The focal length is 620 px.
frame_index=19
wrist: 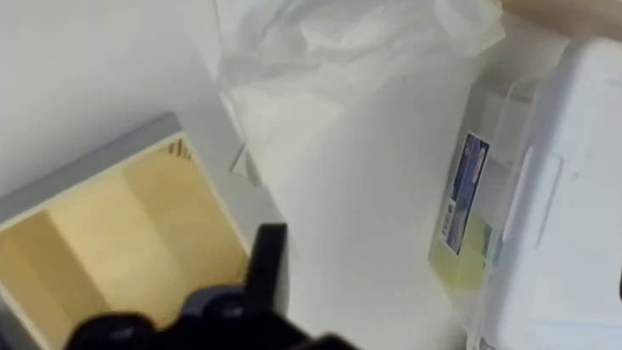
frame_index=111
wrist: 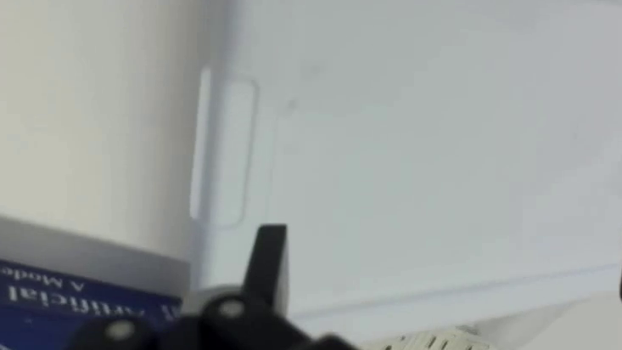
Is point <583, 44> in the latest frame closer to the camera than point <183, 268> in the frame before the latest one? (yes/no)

Yes.

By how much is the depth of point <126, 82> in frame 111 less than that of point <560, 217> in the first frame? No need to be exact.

117 millimeters.

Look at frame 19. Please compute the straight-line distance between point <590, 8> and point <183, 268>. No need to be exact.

312 millimeters.

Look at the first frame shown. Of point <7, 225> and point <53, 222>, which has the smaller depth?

Point <7, 225>.

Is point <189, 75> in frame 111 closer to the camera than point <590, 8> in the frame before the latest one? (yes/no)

Yes.

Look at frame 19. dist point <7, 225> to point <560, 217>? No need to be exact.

320 millimeters.

